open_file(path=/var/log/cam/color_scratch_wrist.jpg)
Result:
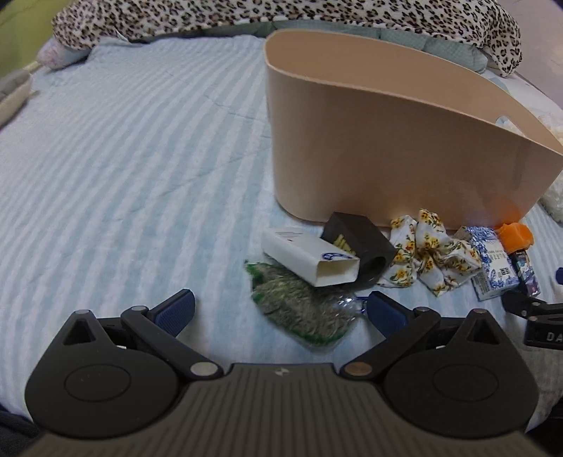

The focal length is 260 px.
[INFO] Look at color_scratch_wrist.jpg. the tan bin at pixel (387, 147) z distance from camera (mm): 137
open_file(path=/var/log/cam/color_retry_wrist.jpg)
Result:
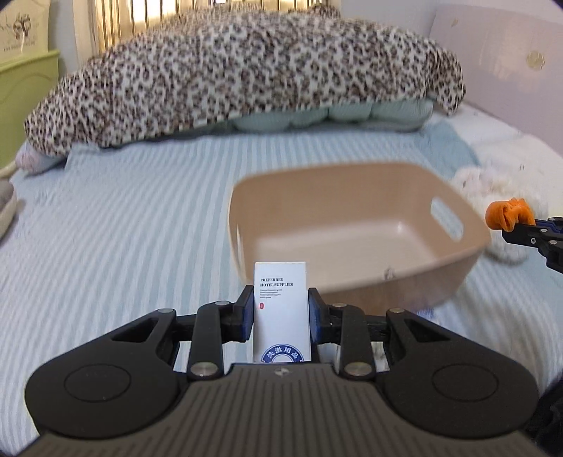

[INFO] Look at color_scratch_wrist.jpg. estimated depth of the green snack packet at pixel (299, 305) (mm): 133
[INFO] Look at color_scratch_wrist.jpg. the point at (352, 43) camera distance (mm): 242
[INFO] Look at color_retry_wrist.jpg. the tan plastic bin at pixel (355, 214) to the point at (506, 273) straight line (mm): 304
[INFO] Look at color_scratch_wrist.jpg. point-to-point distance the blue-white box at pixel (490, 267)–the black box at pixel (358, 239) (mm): 129
